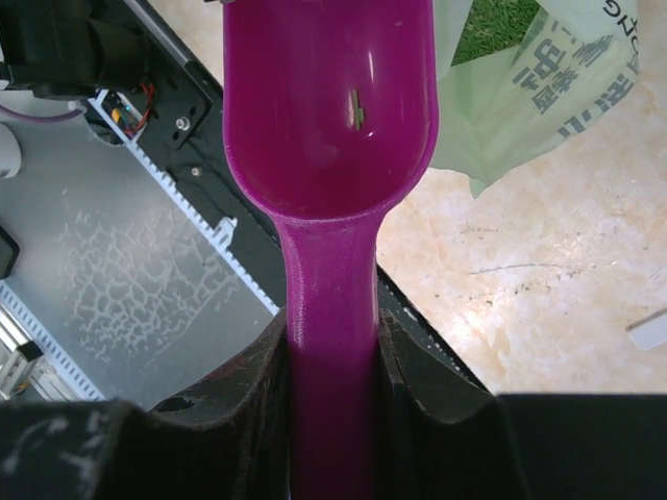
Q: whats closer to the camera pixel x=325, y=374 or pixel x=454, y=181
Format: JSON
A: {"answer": "pixel x=325, y=374"}
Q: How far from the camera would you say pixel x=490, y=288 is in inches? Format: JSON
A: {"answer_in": 15.9}
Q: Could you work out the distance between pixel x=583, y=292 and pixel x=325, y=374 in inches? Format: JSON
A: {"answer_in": 13.4}
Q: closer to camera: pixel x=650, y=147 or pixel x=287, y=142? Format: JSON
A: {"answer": "pixel x=287, y=142"}
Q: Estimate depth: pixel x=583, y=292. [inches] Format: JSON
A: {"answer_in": 14.7}
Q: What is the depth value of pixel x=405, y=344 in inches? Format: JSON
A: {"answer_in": 4.2}
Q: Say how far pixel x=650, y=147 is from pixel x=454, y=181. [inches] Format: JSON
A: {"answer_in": 5.8}
